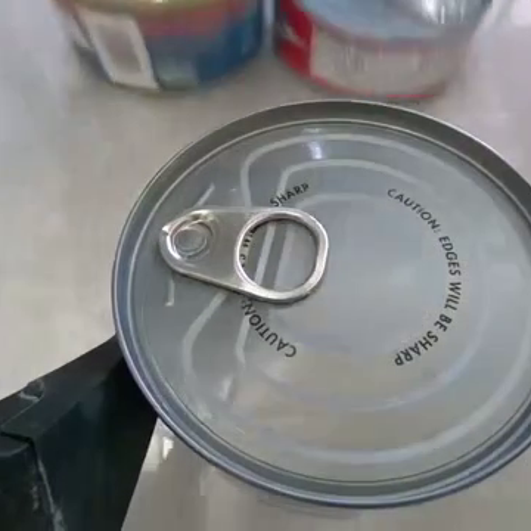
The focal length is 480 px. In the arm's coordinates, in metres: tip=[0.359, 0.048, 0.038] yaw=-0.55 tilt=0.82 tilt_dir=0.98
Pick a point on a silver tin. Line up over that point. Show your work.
Silver tin: at (360, 396)
Spot straight below the gripper: (347, 347)
Error right in the image ≈ -0.002 m
Error up in the image ≈ -0.016 m
Image right, in the arm's axes = (cos(yaw), sin(yaw)) = (cos(-0.55), sin(-0.55)) = (0.853, -0.523)
Image up, in the arm's axes = (-sin(yaw), cos(yaw)) = (0.523, 0.853)
Move = error right × image right + error up × image up = -0.002 × (0.853, -0.523) + (-0.016) × (0.523, 0.853) = (-0.010, -0.013) m
New position = tip + move = (0.359, 0.048) + (-0.010, -0.013) = (0.349, 0.035) m
Length of the move = √((-0.010)² + (-0.013)²) = 0.016 m
Already lined up (within 0.02 m)? 0.016 < 0.02, so yes
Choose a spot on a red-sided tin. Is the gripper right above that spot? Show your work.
Red-sided tin: at (370, 50)
Spot straight below the gripper: (347, 347)
Error right in the image ≈ 0.014 m
Error up in the image ≈ 0.108 m
Image right, in the arm's axes = (cos(yaw), sin(yaw)) = (cos(-0.55), sin(-0.55)) = (0.853, -0.523)
Image up, in the arm's axes = (-sin(yaw), cos(yaw)) = (0.523, 0.853)
Move = error right × image right + error up × image up = 0.014 × (0.853, -0.523) + 0.108 × (0.523, 0.853) = (0.068, 0.085) m
New position = tip + move = (0.359, 0.048) + (0.068, 0.085) = (0.427, 0.133) m
Length of the move = √(0.068² + 0.085²) = 0.109 m
Lined up (within 0.02 m)? 0.109 ≥ 0.02, so no
